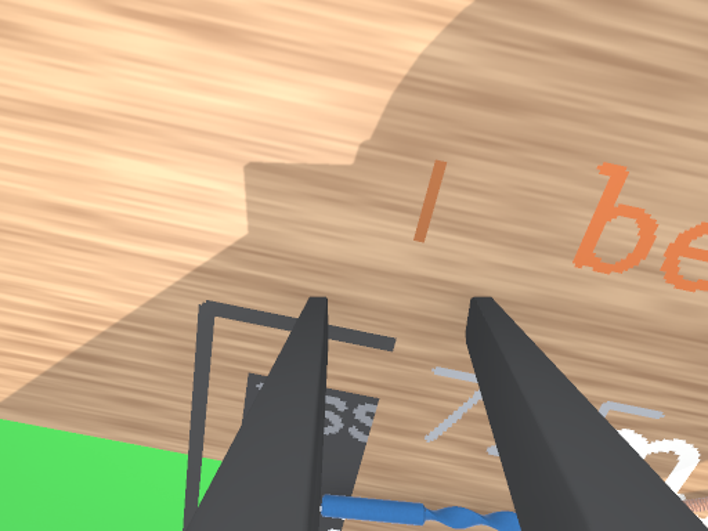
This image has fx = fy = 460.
Looking through the camera, the spot at pixel <275, 246> is about 92mm away.
A string stretched from the spot at pixel <216, 76> to the spot at pixel <318, 223> would measure 31mm.
From the spot at pixel <118, 505> to the spot at pixel <259, 215> it is 95mm.
Checking the spot at pixel <118, 505> against the spot at pixel <382, 156>, the farther from the camera turns out to be the spot at pixel <118, 505>.
As the crow flies, the spot at pixel <275, 246> to the spot at pixel <382, 156> is 27mm.
The depth of the spot at pixel <412, 162> is 84mm.
